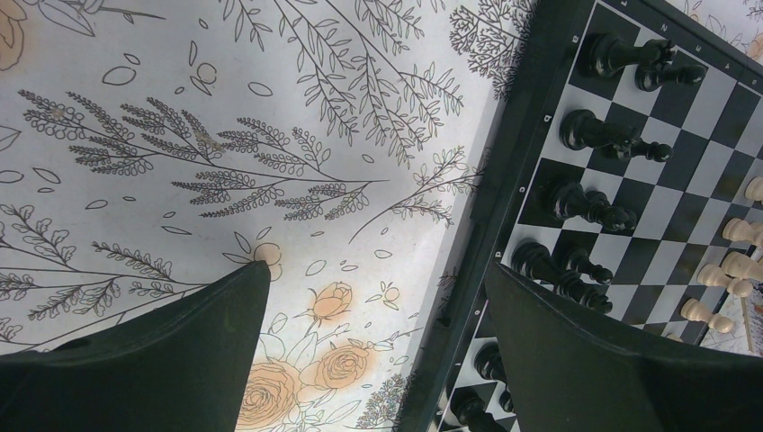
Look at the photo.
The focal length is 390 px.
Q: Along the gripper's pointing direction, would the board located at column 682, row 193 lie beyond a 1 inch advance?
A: yes
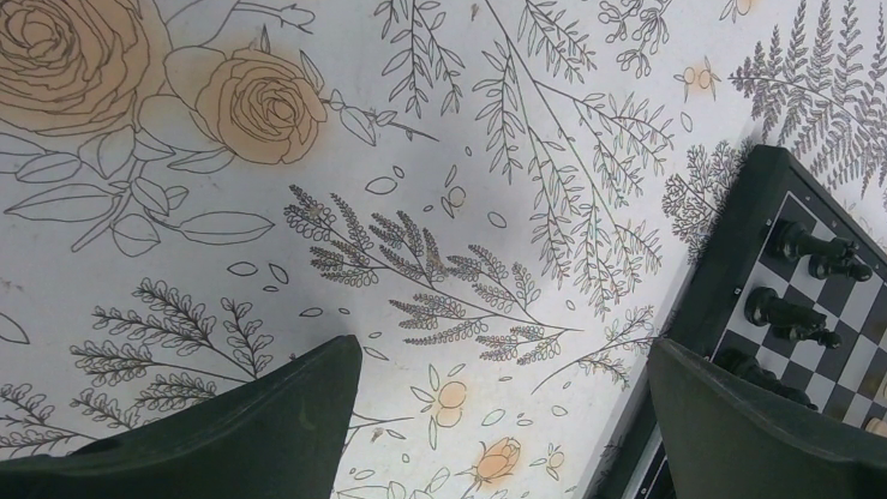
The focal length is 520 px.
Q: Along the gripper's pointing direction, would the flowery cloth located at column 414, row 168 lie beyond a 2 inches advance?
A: no
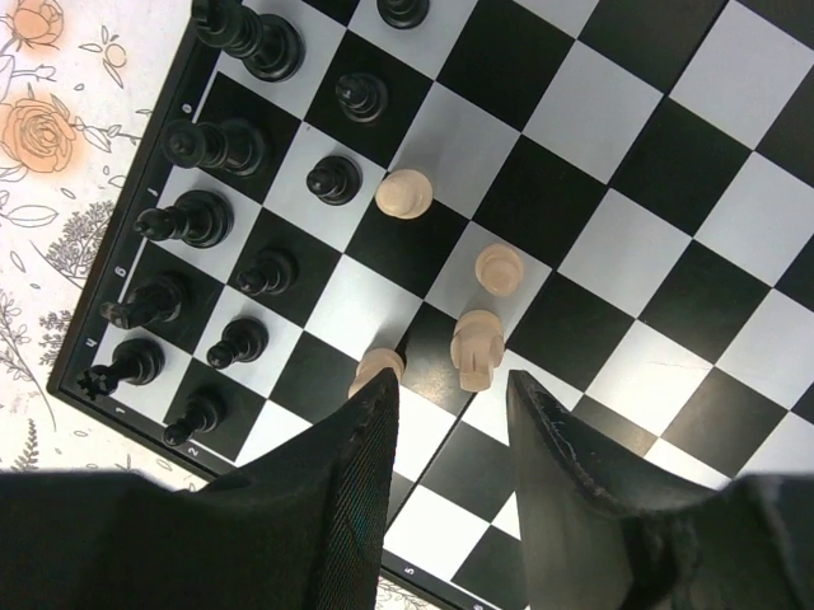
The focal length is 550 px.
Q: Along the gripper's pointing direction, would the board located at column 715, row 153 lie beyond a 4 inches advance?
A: no
